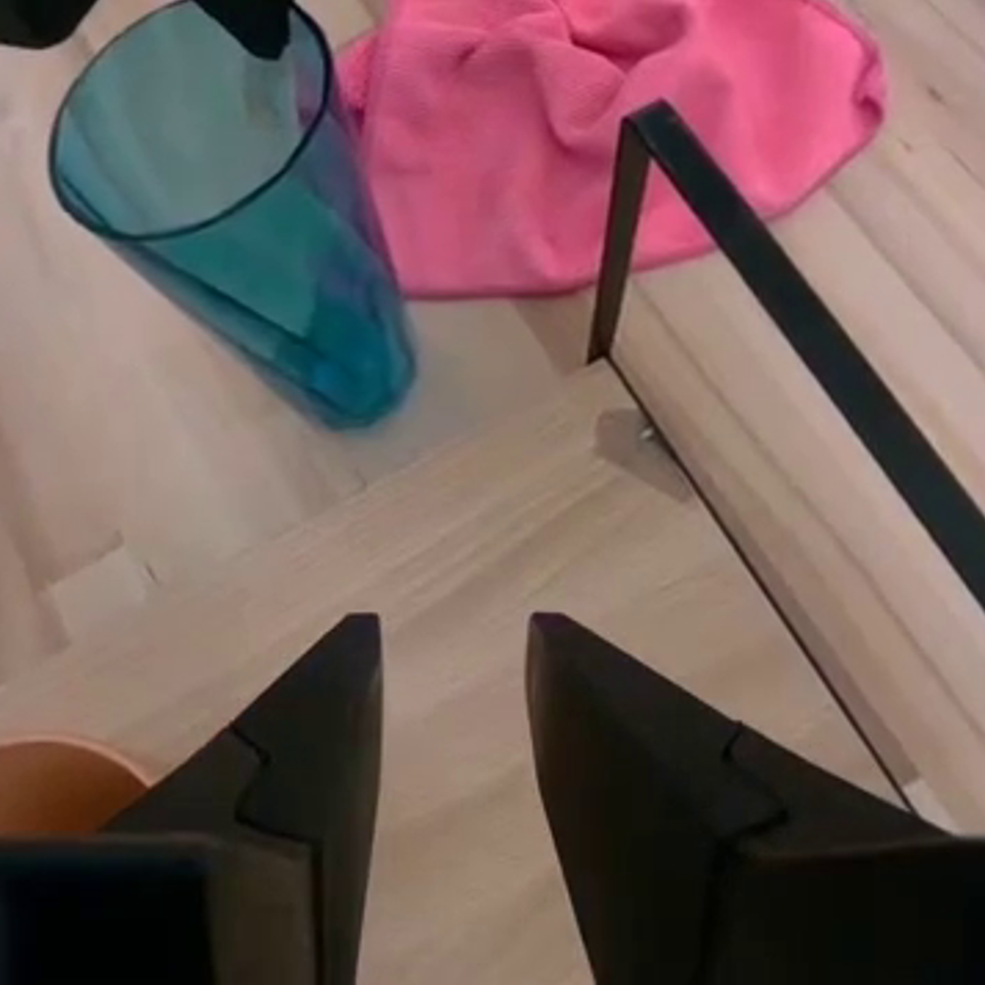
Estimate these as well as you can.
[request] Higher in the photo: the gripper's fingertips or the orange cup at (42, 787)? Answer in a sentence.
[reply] The gripper's fingertips are higher in the photo.
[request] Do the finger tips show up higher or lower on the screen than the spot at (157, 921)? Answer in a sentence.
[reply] In the image, the finger tips appear higher than the spot at (157, 921).
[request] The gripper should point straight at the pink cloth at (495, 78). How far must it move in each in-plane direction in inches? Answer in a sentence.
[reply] Depth aside, aligning with the pink cloth at (495, 78) needs a move of 2 inches right and 4 inches up.
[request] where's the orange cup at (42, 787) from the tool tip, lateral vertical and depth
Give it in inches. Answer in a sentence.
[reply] To bring the fingertips to the orange cup at (42, 787), the gripper must move 4 inches left, 4 inches down and 4 inches forward.
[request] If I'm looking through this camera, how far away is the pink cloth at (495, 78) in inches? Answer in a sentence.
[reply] The camera sees the pink cloth at (495, 78) at a depth of 16 inches.
